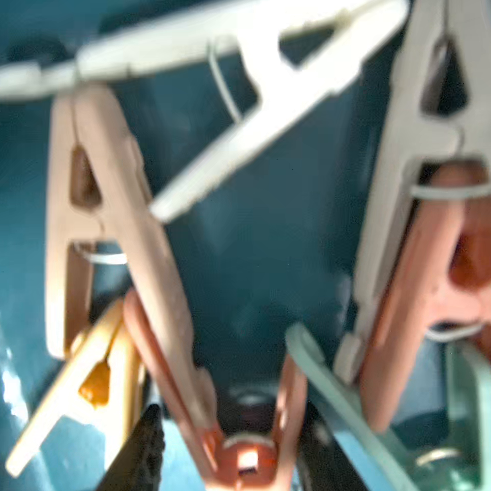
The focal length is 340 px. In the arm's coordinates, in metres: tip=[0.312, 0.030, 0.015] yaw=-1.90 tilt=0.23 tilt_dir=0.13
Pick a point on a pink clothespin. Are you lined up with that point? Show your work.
Pink clothespin: at (244, 459)
Spot straight below the gripper: (222, 424)
Gap right in the picture ≈ 0.007 m
Gap up in the picture ≈ -0.005 m
Picture right, in the arm's axes = (cos(yaw), sin(yaw)) = (cos(-1.90), sin(-1.90)) = (-0.323, -0.946)
Picture up, in the arm's axes = (-sin(yaw), cos(yaw)) = (0.946, -0.323)
Move = gap right × picture right + gap up × picture up = 0.007 × (-0.323, -0.946) + (-0.005) × (0.946, -0.323) = (-0.007, -0.005) m
New position = tip + move = (0.312, 0.030) + (-0.007, -0.005) = (0.305, 0.025) m
Length of the move = √((-0.007)² + (-0.005)²) = 0.009 m
Lined up (within 0.02 m)? 0.009 < 0.02, so yes
